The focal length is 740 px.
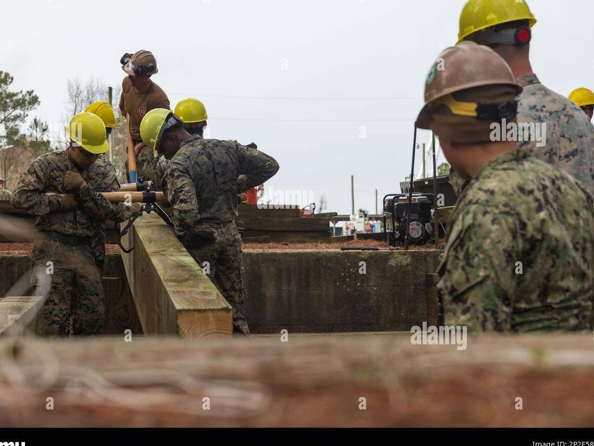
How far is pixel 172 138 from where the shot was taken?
716cm

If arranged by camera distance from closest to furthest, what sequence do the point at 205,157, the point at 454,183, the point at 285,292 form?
the point at 454,183 < the point at 205,157 < the point at 285,292

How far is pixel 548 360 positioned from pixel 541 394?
0.08 metres

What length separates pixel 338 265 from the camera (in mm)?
9634

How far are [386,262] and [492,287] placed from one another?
7.56m

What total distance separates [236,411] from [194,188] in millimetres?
5523

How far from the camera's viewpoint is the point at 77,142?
24.6ft

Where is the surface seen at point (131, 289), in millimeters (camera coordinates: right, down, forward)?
(-1967, 793, 8709)

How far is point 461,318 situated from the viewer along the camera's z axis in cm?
230

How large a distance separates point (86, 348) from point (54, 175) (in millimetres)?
6465

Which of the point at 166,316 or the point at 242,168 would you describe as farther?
the point at 242,168

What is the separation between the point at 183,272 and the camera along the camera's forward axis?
5.42 m

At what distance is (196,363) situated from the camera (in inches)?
52.6

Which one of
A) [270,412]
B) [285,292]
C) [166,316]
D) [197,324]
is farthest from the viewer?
[285,292]

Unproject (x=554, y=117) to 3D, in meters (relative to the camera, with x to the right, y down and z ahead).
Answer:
(1.33, -0.55, 3.84)

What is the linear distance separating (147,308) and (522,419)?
5593 mm

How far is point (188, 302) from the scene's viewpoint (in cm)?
428

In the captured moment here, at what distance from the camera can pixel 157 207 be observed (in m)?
7.75

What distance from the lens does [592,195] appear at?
3422 mm

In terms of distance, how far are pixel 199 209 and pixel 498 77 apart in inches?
187

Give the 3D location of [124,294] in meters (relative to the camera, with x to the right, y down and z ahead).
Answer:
(-2.14, 0.89, 9.09)

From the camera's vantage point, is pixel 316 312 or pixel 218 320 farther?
pixel 316 312

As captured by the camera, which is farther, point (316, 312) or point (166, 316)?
point (316, 312)
